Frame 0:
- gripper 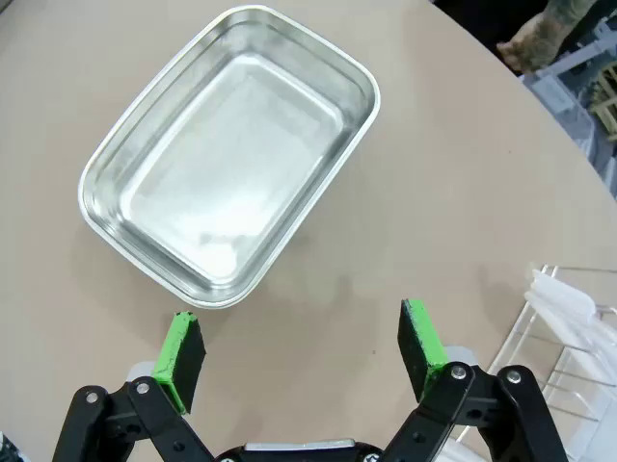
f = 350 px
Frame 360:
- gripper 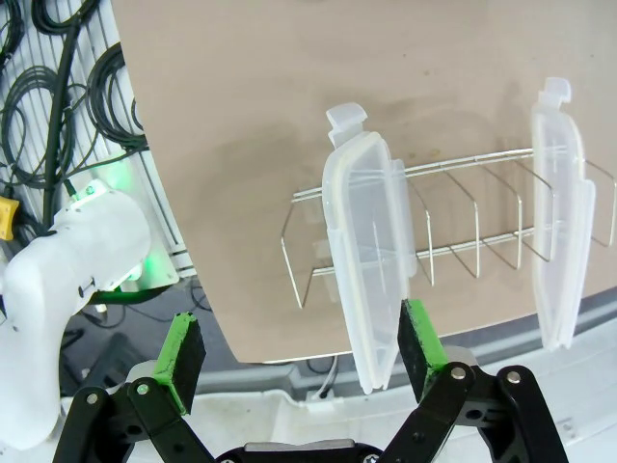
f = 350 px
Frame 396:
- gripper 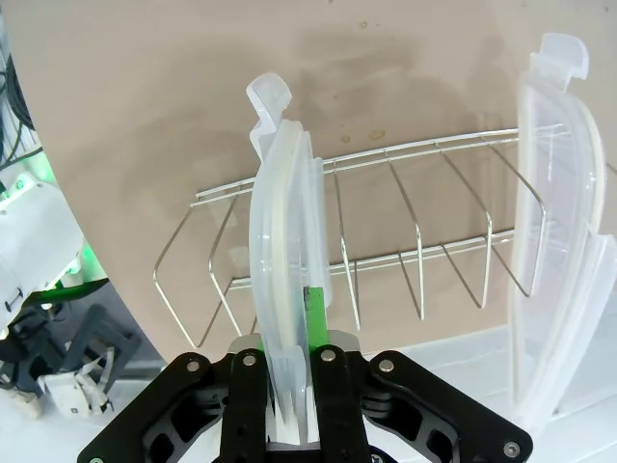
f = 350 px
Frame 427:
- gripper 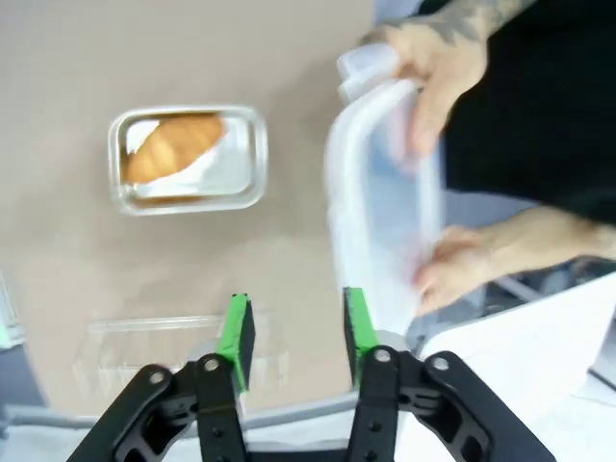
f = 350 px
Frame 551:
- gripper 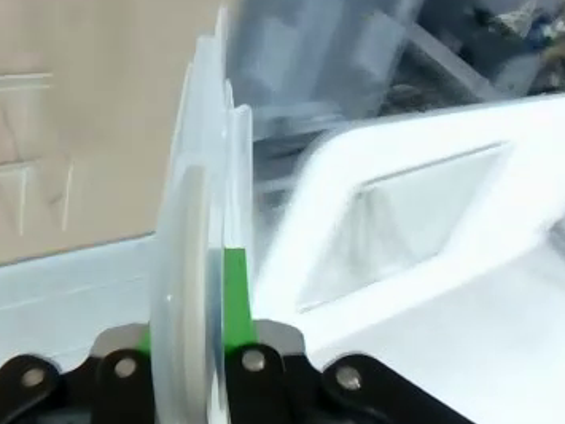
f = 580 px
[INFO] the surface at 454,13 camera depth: 1.95m.
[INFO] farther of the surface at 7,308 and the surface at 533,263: The surface at 533,263.
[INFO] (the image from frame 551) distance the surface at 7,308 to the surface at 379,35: 1.39m.
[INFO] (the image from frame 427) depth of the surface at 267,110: 0.45m.
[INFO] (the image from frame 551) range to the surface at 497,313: 1.66m.
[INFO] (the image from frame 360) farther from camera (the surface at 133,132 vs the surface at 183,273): The surface at 183,273.
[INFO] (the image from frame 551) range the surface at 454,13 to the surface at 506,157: 1.07m.
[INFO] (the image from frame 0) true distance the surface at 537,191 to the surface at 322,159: 0.22m.
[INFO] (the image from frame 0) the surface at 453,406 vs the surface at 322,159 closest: The surface at 453,406.
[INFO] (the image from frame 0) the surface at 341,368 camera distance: 0.25m.
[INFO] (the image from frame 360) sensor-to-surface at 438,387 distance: 0.09m.
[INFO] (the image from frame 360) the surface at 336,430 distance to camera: 1.46m.
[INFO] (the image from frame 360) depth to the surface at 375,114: 0.32m.
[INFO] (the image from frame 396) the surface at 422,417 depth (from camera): 0.09m.
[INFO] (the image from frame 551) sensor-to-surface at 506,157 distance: 1.09m.
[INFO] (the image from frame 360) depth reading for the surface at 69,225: 0.42m.
